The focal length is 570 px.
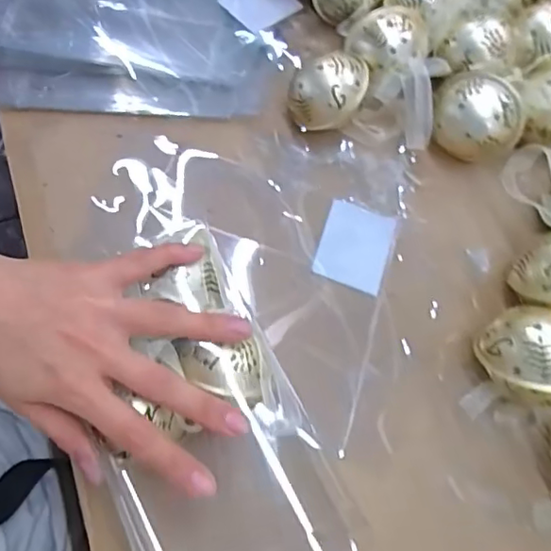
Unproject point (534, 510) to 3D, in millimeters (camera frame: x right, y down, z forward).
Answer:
(137, 126, 391)

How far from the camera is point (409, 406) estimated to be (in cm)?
39.6

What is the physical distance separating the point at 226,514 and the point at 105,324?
0.134 metres

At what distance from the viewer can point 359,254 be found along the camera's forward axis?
0.408m

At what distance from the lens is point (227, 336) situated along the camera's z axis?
324 millimetres

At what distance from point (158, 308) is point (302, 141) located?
7.63 inches

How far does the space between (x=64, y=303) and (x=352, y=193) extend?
8.92 inches

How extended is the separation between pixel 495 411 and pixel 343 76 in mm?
226

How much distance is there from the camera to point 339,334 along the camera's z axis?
398mm

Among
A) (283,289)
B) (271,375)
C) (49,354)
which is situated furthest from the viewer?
(283,289)

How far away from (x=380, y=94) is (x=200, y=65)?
0.438 feet

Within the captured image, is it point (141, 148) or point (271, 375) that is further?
point (141, 148)

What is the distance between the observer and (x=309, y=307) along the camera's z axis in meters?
0.397

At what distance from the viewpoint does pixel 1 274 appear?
0.290 metres

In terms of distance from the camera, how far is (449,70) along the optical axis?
424 mm

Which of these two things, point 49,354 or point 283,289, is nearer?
point 49,354

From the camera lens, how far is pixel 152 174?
40.9 cm

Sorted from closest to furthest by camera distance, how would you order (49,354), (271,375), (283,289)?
(49,354), (271,375), (283,289)

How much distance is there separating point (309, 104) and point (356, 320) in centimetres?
15.0

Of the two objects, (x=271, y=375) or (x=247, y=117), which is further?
(x=247, y=117)

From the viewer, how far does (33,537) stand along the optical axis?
430mm

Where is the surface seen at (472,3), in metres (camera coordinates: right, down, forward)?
(0.142, -0.202, 0.432)

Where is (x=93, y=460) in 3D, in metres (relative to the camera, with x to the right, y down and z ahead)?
(-0.097, 0.096, 0.306)
